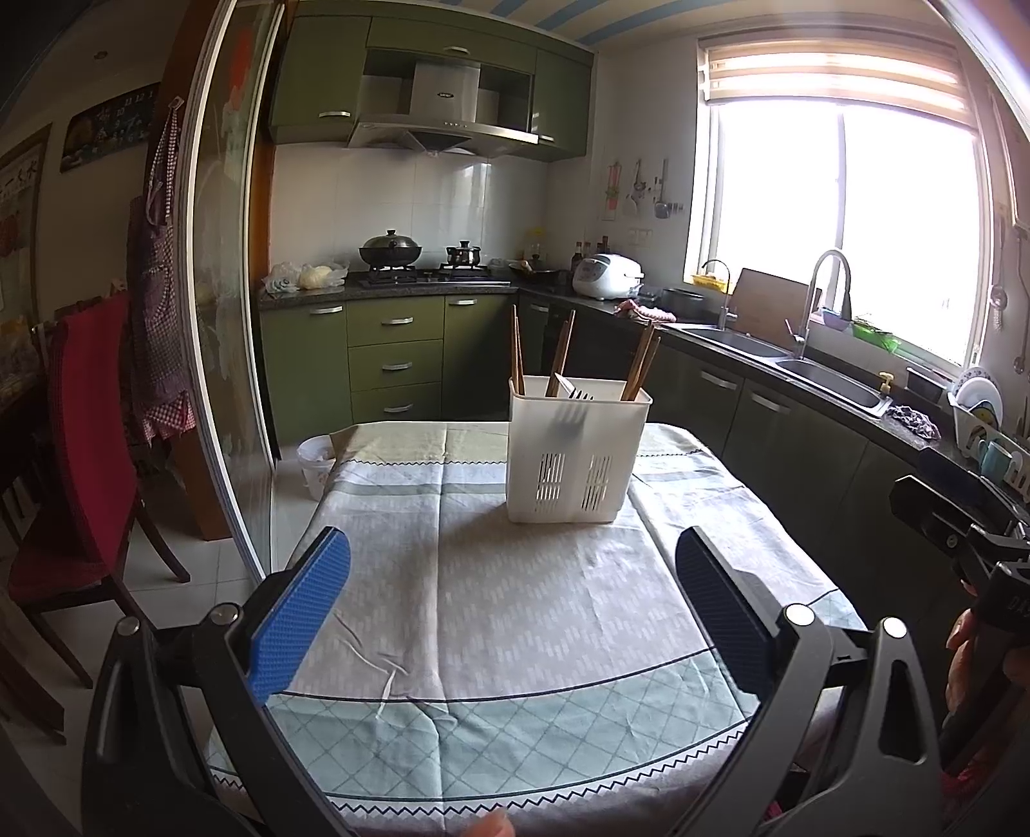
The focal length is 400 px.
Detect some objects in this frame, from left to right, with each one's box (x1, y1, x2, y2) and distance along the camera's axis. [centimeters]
white trash bin: [297, 435, 335, 501], 156.3 cm
silver range hood: [348, 61, 538, 158], 156.4 cm
white plastic utensil holder: [506, 376, 651, 523], 40.8 cm
white rice cooker: [572, 254, 644, 300], 164.9 cm
stainless steel sink: [667, 323, 790, 359], 132.4 cm
wooden cutting board: [729, 268, 808, 350], 132.1 cm

